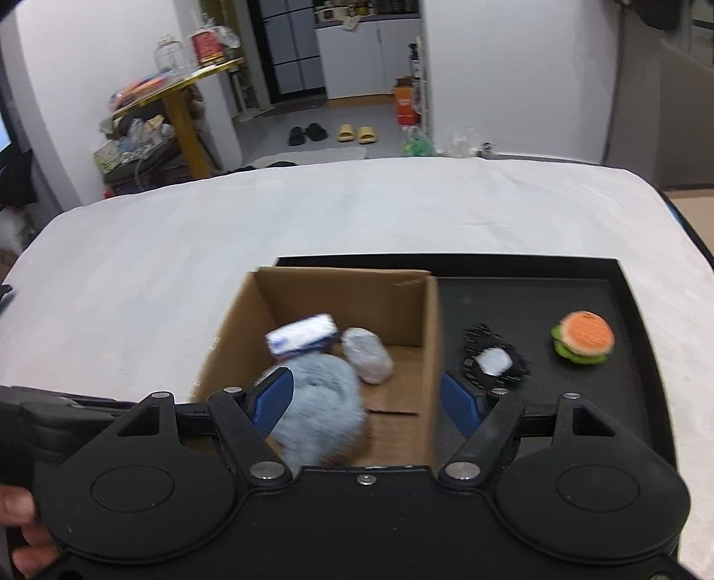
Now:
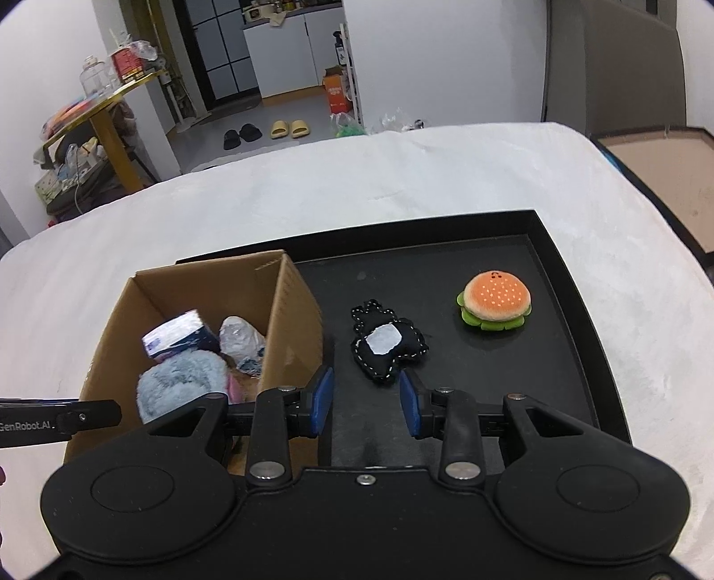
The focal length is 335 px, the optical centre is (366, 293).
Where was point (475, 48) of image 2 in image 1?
[548, 79]
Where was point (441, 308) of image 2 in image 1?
[537, 339]
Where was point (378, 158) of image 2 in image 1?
[471, 184]
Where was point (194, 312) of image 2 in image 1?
[327, 317]
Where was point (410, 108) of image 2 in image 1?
[481, 130]
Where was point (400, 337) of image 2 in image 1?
[509, 361]
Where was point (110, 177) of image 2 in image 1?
[172, 157]
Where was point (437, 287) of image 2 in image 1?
[534, 319]
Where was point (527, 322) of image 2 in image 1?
[608, 360]
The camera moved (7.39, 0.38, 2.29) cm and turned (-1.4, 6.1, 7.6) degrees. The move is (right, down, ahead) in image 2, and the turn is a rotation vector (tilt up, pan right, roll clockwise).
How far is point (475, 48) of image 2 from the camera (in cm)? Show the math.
In image 1: (548, 79)
Lens distortion: too large to triangulate
Depth by eye ≈ 110.8 cm
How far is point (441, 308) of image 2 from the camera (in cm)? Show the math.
In image 1: (537, 339)
Lens distortion: too large to triangulate
Depth by eye ≈ 29.0 cm
